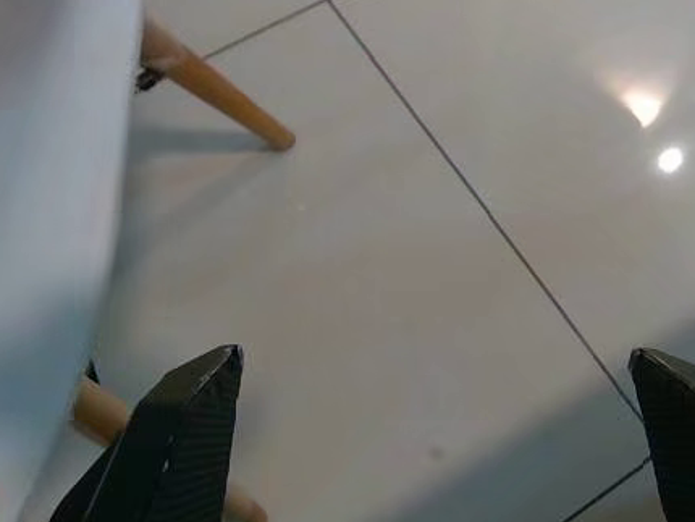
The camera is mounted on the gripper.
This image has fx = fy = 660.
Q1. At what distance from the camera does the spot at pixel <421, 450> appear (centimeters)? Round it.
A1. 59 centimeters.

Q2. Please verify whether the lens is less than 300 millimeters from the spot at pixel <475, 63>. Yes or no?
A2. no

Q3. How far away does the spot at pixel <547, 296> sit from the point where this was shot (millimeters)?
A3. Close to 642 millimeters.

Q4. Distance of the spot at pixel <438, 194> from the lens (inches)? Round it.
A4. I'd say 28 inches.

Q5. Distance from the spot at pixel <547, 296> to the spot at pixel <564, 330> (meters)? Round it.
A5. Straight line: 0.04 meters.

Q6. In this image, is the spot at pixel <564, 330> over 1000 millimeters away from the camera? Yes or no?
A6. no

